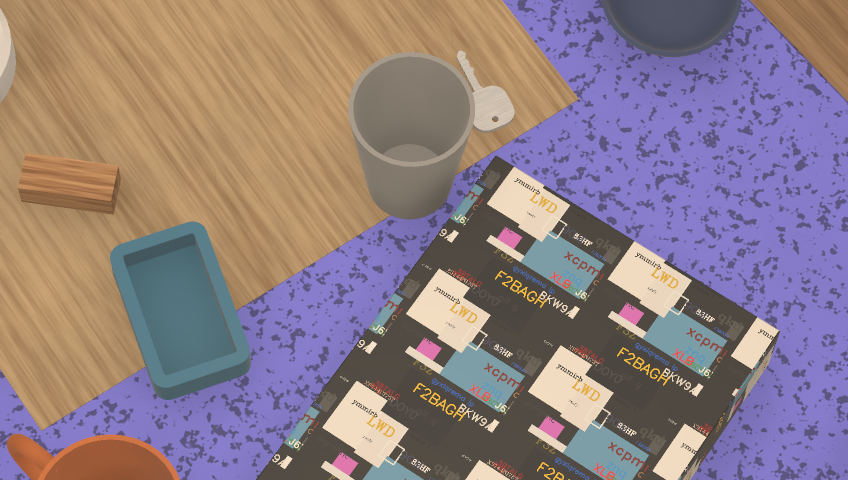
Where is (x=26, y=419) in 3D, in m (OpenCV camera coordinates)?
(-0.232, 0.105, 1.709)

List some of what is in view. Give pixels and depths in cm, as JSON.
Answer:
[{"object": "cup", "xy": [410, 128], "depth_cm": 176.3}, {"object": "key", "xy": [487, 101], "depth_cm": 179.1}]

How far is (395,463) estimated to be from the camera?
64.74 inches

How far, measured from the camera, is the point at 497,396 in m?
1.661

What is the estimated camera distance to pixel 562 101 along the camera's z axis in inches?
70.71

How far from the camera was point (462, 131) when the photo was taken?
5.608ft

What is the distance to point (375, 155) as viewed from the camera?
5.477 ft

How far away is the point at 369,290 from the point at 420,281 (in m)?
0.065

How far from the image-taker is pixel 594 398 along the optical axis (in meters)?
1.662

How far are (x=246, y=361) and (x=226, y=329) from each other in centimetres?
3.2

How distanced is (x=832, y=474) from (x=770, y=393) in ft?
0.198

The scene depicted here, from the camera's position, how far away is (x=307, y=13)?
1817mm

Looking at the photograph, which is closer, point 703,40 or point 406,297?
point 406,297

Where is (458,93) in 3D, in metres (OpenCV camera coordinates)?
(0.020, -0.085, 1.701)

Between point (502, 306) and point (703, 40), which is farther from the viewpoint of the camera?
point (703, 40)

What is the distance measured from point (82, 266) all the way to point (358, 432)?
8.42 inches

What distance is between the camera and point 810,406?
5.647 feet

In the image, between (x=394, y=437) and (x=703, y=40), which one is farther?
(x=703, y=40)
